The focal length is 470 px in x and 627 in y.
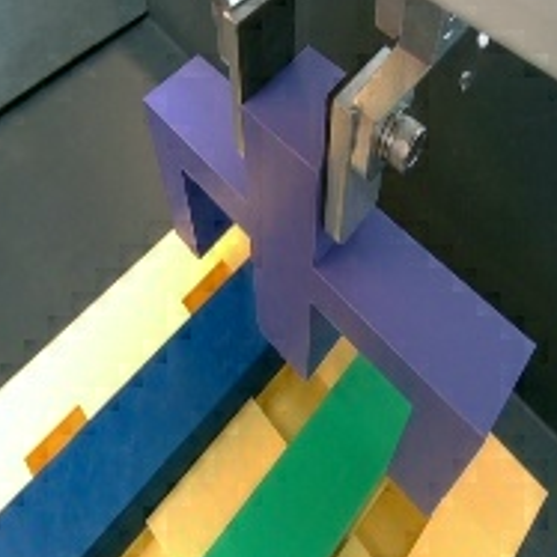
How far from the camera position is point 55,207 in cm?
37.4

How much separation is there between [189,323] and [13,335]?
6.59 inches

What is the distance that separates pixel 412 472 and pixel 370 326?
0.188 ft

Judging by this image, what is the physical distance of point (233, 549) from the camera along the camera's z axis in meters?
0.196

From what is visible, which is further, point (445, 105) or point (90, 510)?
point (445, 105)

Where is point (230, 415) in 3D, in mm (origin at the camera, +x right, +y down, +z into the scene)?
(-25, 53, 242)

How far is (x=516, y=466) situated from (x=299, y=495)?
0.381 feet

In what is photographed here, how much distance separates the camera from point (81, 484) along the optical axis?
0.680ft

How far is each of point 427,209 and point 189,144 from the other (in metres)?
0.189

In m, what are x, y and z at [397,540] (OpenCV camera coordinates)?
(0.059, 0.098, 0.231)

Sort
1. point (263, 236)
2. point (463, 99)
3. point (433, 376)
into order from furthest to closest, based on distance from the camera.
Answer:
1. point (463, 99)
2. point (263, 236)
3. point (433, 376)

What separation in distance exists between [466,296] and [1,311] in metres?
0.322

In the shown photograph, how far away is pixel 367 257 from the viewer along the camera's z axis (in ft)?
0.506

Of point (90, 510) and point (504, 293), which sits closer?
point (90, 510)

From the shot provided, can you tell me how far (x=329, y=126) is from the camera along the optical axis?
118 mm

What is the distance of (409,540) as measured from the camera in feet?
0.756

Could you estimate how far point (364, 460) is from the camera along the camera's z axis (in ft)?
0.693

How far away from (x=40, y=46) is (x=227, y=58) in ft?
1.225

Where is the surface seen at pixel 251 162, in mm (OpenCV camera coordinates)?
(-9, -28, 150)

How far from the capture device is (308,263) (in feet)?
0.502

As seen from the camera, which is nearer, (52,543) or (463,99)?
(52,543)

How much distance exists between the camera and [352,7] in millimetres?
298

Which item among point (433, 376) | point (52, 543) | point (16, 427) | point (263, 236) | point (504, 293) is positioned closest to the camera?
point (433, 376)
